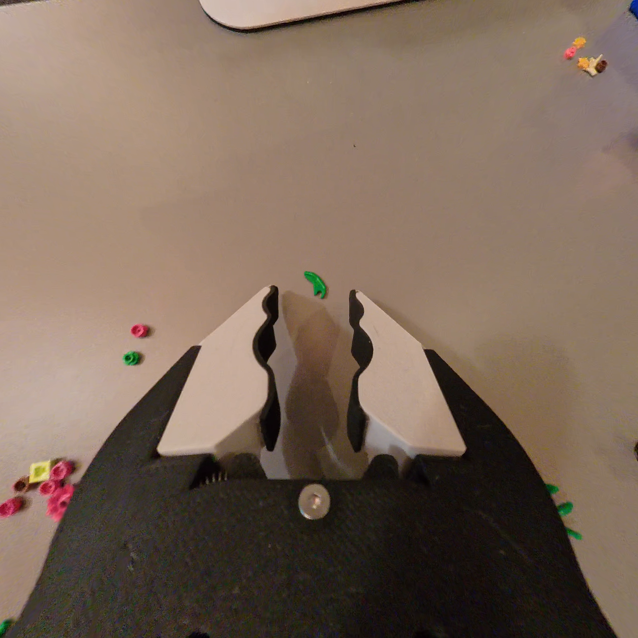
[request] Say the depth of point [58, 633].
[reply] Point [58, 633] sits about 37 mm away.
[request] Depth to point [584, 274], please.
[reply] Roughly 186 mm.
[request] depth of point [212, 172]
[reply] I'd estimate 173 mm.
